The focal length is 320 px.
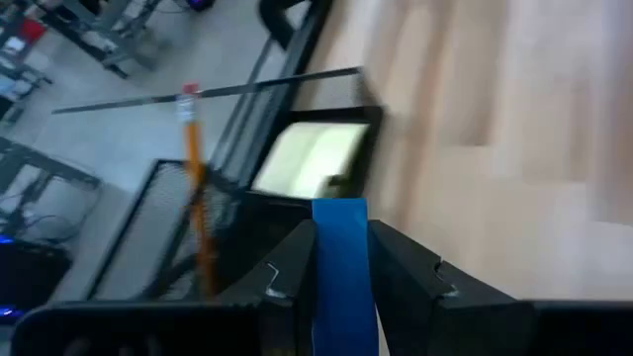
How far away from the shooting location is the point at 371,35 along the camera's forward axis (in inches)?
12.97

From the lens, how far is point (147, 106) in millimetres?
2594

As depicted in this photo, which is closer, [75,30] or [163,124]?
[163,124]

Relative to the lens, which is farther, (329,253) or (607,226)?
(607,226)

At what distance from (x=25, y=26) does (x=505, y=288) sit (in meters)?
3.959

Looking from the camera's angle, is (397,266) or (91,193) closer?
(397,266)

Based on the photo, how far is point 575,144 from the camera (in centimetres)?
18.8

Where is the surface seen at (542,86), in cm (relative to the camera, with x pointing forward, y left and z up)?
(21.3, -15.0, 6.3)

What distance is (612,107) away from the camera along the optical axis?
0.186 meters

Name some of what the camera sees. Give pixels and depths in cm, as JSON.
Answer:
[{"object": "blue eraser", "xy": [342, 267], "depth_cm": 9.4}]

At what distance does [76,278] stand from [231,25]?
6.723 feet

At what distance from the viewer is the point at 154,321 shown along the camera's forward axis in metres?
0.035

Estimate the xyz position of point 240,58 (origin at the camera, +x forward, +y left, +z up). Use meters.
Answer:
(2.132, 0.520, 0.814)

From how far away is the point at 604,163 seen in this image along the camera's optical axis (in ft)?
0.578

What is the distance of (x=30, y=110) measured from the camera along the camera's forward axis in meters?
3.191

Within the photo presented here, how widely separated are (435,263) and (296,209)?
158mm

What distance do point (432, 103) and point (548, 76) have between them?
7.6 cm

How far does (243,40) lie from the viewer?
7.342 feet
